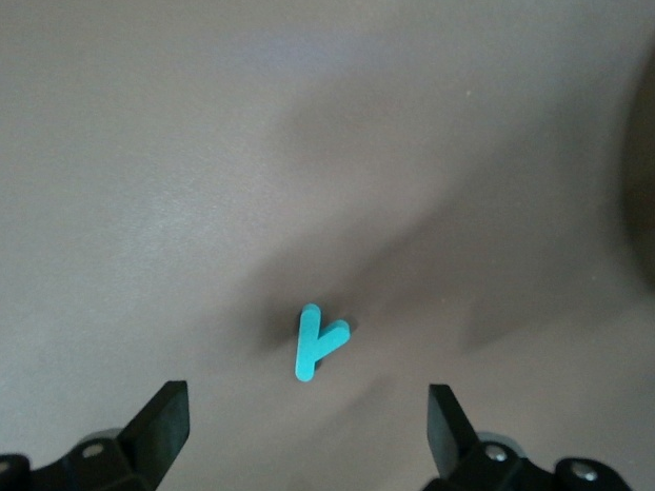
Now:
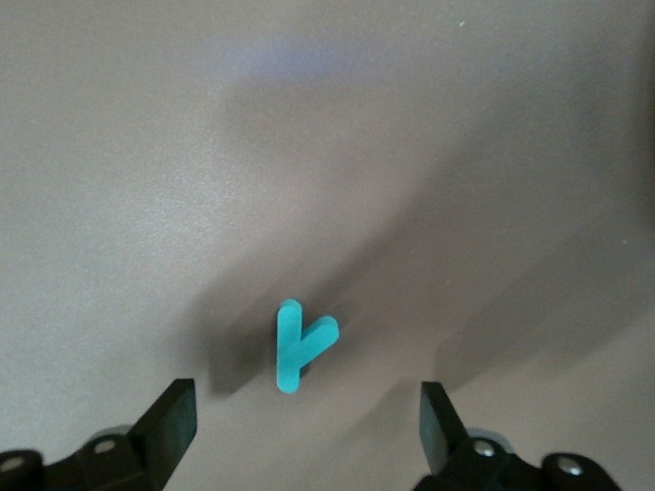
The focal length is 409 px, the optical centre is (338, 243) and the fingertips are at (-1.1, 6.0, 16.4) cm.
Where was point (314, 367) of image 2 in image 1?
[327, 361]
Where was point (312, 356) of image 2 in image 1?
[326, 352]
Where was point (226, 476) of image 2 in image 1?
[244, 449]
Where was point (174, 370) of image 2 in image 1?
[212, 355]
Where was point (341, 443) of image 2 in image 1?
[341, 423]
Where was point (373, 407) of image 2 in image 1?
[373, 397]
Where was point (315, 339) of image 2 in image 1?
[329, 339]
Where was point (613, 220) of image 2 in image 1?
[584, 258]
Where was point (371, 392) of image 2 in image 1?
[372, 385]
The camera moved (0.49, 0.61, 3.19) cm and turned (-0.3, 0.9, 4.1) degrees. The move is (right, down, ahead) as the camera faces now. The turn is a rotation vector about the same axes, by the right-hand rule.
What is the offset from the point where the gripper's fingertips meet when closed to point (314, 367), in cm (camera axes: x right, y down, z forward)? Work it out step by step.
Same point in image 1: (327, 361)
Lens distortion: small
Without the rotation = (327, 361) rotated by (0.3, -0.9, -4.1) degrees = (329, 359)
Disparity in x = 329 − 314 = 15 px
Pixels from centre = 329 − 338 = -9 px
Depth = (focal length × move right − pixels from centre × move ahead) / disparity = (409 × 0.49 − (-9) × 3.19) / 15 = (200.41 − (-28.71)) / 15 = 229.12 / 15 = 15.3 cm
Right of the camera = (x − centre x) × depth / focal length = (314 − 338) × 15.3 / 409 = -0.9 cm
Down from the camera = (y − centre y) × depth / focal length = (367 − 243) × 15.3 / 409 = 4.6 cm
From the fingertips = (right, down, depth) − fingertips = (-0.9, 4.6, 15.3) − (-1.1, 6.0, 16.4) = (0.2, -1.4, -1.1) cm
Would the fingertips close on that exact spot? maybe
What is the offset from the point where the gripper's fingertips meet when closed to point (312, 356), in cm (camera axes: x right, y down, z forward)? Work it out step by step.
Same point in image 1: (326, 352)
Lens distortion: small
Without the rotation = (326, 352) rotated by (0.3, -0.9, -4.1) degrees = (327, 351)
Disparity in x = 327 − 312 = 15 px
Pixels from centre = 327 − 338 = -11 px
Depth = (focal length × move right − pixels from centre × move ahead) / disparity = (409 × 0.49 − (-11) × 3.19) / 15 = (200.41 − (-35.09)) / 15 = 235.5 / 15 = 15.7 cm
Right of the camera = (x − centre x) × depth / focal length = (312 − 338) × 15.7 / 409 = -1.0 cm
Down from the camera = (y − centre y) × depth / focal length = (356 − 243) × 15.7 / 409 = 4.3 cm
From the fingertips = (right, down, depth) − fingertips = (-1.0, 4.3, 15.7) − (-1.1, 6.0, 16.4) = (0.1, -1.7, -0.7) cm
Would the fingertips close on that exact spot? maybe
